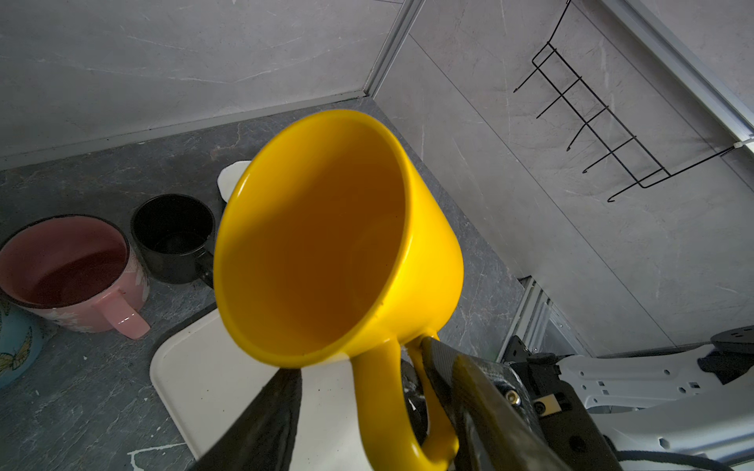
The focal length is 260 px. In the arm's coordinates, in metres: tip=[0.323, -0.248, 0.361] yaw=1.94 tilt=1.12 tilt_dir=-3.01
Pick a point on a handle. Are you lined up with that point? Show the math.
Handle: pixel (379, 407)
Where the gripper would land if it went straight down: (374, 375)
Offset right in the picture: about -0.007 m
Offset up in the picture: about -0.009 m
Picture right, in the arm's axes = (cos(yaw), sin(yaw)) = (cos(1.94), sin(1.94)) = (-0.361, 0.933)
Picture up, in the arm's axes = (-sin(yaw), cos(yaw)) = (-0.933, -0.361)
Move = offset right * picture right + offset up * picture up = -0.007 * (-0.361, 0.933) + (-0.009) * (-0.933, -0.361) = (0.011, -0.003) m
Goal = tip + move = (0.323, -0.248) + (0.011, -0.003) = (0.334, -0.251) m
Distance to move = sqrt(0.011^2 + (-0.003)^2) = 0.011 m
Lined up (within 0.02 m)? 0.011 < 0.02, so yes
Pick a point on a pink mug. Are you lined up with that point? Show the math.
Pink mug: pixel (69, 269)
Where the gripper would land if it went straight down: (374, 375)
Offset right in the picture: about -0.234 m
Offset up in the picture: about 0.118 m
Picture right, in the arm's axes = (cos(yaw), sin(yaw)) = (cos(1.94), sin(1.94)) = (-0.361, 0.933)
Picture up, in the arm's axes = (-sin(yaw), cos(yaw)) = (-0.933, -0.361)
Move = offset right * picture right + offset up * picture up = -0.234 * (-0.361, 0.933) + 0.118 * (-0.933, -0.361) = (-0.026, -0.261) m
Goal = tip + move = (0.323, -0.248) + (-0.026, -0.261) = (0.297, -0.509) m
Distance to move = sqrt((-0.026)^2 + (-0.261)^2) = 0.262 m
Lined up (within 0.02 m)? 0.262 >= 0.02, so no
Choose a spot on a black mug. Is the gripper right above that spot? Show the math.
Black mug: pixel (173, 236)
Where the gripper would land if it went straight down: (374, 375)
Offset right in the picture: about -0.164 m
Offset up in the picture: about 0.188 m
Picture right, in the arm's axes = (cos(yaw), sin(yaw)) = (cos(1.94), sin(1.94)) = (-0.361, 0.933)
Picture up, in the arm's axes = (-sin(yaw), cos(yaw)) = (-0.933, -0.361)
Move = offset right * picture right + offset up * picture up = -0.164 * (-0.361, 0.933) + 0.188 * (-0.933, -0.361) = (-0.116, -0.221) m
Goal = tip + move = (0.323, -0.248) + (-0.116, -0.221) = (0.207, -0.469) m
Distance to move = sqrt((-0.116)^2 + (-0.221)^2) = 0.250 m
Lined up (within 0.02 m)? 0.250 >= 0.02, so no
